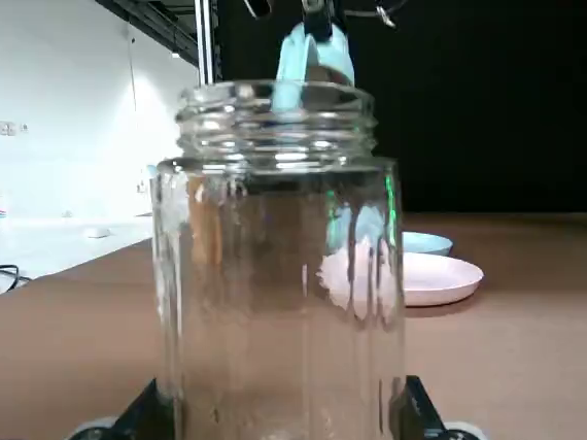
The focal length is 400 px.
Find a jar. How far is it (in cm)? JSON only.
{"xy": [278, 251], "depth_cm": 10.4}
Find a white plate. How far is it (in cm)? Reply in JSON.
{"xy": [434, 278], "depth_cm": 49.6}
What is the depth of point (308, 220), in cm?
10.4
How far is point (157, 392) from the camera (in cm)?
12.4
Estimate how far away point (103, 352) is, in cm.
32.8
